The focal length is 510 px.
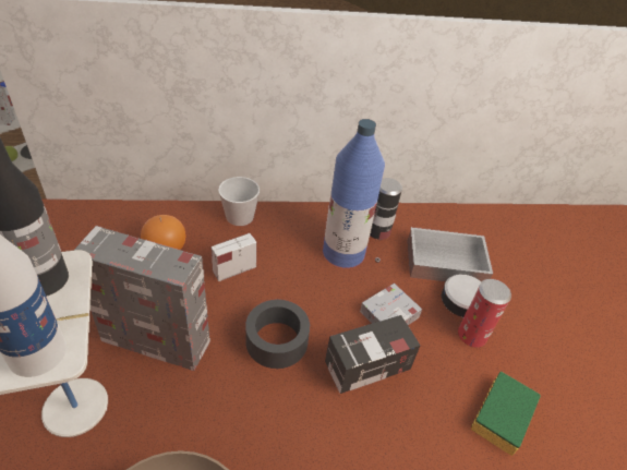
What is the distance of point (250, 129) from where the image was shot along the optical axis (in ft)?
3.930

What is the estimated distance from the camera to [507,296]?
0.828 metres

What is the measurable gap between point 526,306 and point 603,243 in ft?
1.013

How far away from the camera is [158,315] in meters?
0.749

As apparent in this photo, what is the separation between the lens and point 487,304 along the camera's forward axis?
0.828 meters

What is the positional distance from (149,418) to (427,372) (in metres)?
0.454

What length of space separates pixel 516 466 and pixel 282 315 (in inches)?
17.03

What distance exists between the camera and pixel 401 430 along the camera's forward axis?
31.18 inches

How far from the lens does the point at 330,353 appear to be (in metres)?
0.827

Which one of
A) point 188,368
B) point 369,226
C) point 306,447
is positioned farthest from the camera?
point 369,226

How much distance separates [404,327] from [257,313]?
0.246 m

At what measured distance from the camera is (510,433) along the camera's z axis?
2.519ft

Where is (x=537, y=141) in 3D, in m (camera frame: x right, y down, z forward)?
(0.576, -0.241, 1.293)

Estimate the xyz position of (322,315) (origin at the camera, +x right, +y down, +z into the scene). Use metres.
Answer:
(0.016, 0.148, 0.934)

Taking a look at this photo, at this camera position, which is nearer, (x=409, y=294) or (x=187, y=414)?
(x=187, y=414)

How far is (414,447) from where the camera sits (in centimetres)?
77.4
